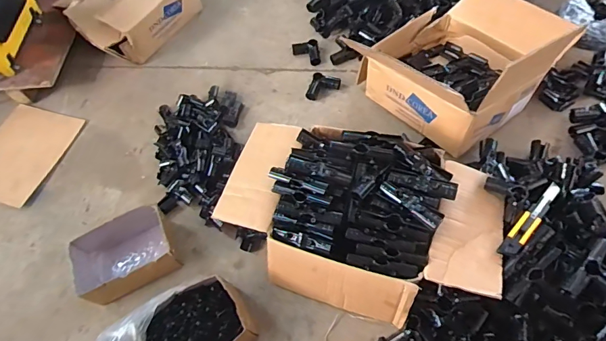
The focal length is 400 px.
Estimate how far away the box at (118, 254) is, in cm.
90.0
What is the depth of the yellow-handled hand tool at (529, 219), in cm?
76.2
